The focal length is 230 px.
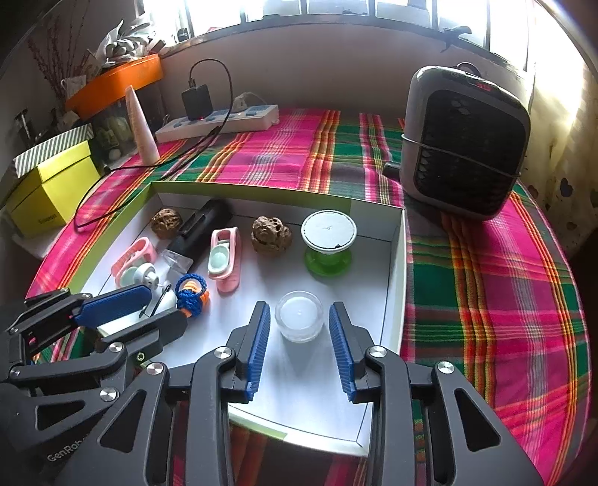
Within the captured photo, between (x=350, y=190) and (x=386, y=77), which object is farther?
(x=386, y=77)

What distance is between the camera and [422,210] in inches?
7.46

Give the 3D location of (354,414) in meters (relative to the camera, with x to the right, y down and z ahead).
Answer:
(0.031, 0.088, 0.098)

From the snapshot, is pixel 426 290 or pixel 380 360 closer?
pixel 380 360

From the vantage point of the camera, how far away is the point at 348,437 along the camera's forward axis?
0.294 ft

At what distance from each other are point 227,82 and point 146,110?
21.5cm

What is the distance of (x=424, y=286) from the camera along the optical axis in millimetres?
144

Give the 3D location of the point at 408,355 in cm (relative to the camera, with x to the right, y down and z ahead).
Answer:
(6.7, 6.3, 11.6)

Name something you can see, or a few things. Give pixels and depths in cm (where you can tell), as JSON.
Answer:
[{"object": "yellow box", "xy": [52, 187]}, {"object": "grey fan heater", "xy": [464, 142], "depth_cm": 13.0}, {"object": "small glass candle", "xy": [299, 316]}]

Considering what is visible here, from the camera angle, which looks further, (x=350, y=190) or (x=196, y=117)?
(x=196, y=117)

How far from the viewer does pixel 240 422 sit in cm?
7.4

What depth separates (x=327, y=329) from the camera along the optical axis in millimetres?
132

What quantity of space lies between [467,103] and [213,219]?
22.0cm

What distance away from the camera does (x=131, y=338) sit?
83 mm

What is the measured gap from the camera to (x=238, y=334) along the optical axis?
3.67 inches

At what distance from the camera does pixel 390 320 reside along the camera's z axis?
11.8cm

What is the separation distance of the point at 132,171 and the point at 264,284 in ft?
1.149

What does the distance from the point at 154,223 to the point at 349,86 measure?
0.444 meters
